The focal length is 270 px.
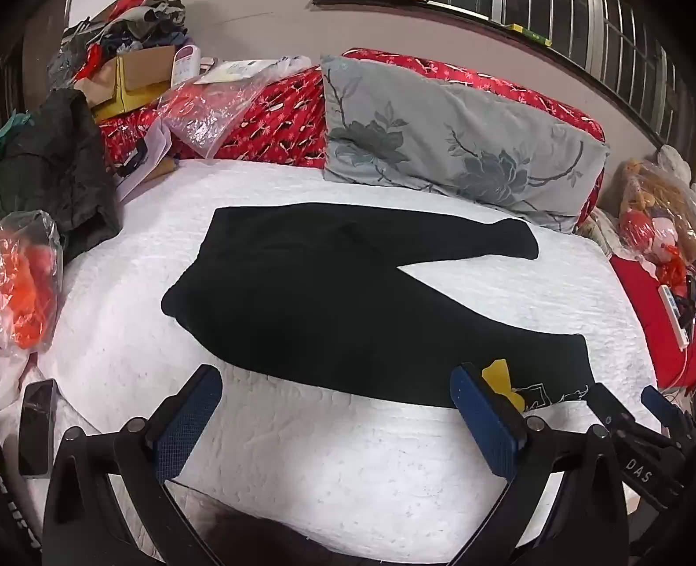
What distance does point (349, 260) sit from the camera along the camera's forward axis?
30.6 cm

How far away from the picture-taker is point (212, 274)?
0.906 ft

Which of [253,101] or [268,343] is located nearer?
[268,343]

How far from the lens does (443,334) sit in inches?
10.49

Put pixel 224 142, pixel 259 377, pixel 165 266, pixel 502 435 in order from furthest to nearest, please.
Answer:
pixel 224 142
pixel 165 266
pixel 259 377
pixel 502 435

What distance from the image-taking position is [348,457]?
7.57 inches

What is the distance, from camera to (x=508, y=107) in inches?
14.62

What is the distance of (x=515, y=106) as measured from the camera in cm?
36.8

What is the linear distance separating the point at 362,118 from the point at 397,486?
53.3cm

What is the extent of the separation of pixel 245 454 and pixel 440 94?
1.895 ft

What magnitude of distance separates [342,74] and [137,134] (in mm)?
637

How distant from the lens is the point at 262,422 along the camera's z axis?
0.203 m

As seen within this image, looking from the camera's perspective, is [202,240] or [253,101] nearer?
[202,240]

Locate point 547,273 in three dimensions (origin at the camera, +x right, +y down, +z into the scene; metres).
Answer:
(0.339, -0.017, 0.370)

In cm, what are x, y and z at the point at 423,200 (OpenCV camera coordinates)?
(14.4, -15.7, 48.5)

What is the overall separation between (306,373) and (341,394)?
3.6 cm

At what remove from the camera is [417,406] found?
22.1cm

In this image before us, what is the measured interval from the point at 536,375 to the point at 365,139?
47.9 cm

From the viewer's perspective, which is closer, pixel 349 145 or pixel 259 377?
pixel 259 377

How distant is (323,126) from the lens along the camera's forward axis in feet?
1.751

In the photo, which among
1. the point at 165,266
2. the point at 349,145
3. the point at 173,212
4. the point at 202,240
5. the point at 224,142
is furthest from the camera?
the point at 224,142

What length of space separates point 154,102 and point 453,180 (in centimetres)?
83.1

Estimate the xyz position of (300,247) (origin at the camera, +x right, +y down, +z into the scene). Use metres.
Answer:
(-0.056, -0.043, 0.322)
